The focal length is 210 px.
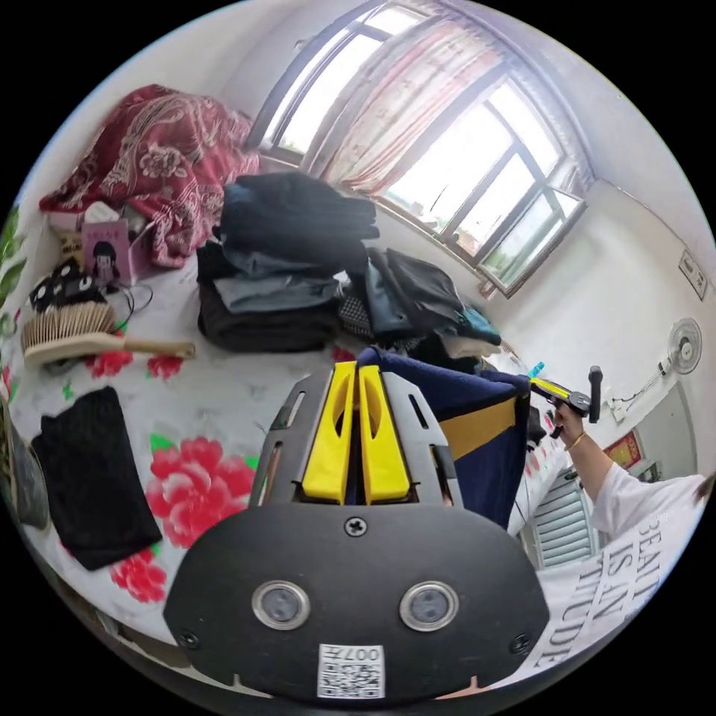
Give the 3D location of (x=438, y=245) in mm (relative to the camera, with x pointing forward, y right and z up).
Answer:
(1552, 669, 1011)

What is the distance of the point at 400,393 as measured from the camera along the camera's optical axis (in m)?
0.097

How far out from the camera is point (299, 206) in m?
0.315

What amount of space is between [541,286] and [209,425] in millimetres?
2633

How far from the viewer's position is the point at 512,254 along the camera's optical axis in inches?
70.37

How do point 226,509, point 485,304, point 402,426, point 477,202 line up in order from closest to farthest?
point 402,426
point 226,509
point 477,202
point 485,304

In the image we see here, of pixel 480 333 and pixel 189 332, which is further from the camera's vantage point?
pixel 480 333

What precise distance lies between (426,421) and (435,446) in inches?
0.48

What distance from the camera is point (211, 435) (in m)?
0.286

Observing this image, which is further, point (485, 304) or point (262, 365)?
point (485, 304)

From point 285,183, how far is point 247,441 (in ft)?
1.496

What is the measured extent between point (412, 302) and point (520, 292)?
2.174 meters

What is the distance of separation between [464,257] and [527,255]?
0.783 meters

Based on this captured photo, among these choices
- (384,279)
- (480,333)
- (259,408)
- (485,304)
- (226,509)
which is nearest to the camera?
(226,509)

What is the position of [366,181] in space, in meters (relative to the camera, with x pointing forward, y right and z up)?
(1.073, 0.040, 1.197)

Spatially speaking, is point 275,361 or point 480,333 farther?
point 480,333

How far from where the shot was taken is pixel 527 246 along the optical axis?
1.669 meters

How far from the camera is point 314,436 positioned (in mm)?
77

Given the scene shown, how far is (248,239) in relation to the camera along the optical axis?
299 mm

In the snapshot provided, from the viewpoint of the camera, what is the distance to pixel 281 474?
0.063m

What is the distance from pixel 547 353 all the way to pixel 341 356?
2.095 m

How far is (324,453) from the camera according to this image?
72mm

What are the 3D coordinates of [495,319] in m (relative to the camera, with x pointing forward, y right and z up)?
(2.088, 1.551, 0.508)
